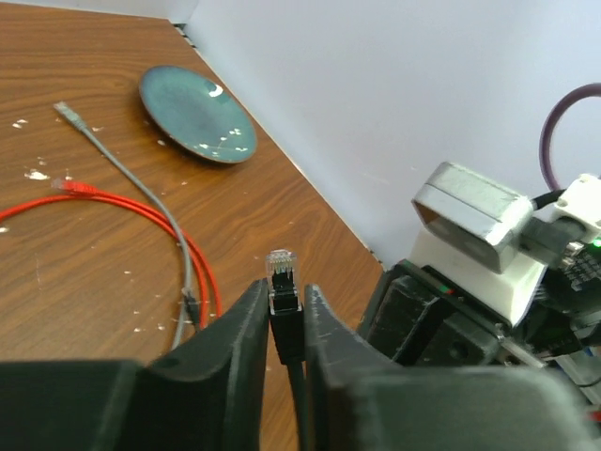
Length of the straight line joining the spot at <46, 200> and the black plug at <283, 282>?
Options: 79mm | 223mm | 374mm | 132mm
374mm
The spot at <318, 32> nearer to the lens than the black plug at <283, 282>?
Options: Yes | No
No
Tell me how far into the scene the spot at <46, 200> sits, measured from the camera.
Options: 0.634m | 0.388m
0.388m
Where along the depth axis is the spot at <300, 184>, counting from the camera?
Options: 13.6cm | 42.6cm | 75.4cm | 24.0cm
75.4cm
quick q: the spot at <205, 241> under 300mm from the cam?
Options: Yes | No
No
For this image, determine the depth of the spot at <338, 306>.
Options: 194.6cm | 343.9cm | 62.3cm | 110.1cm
62.3cm
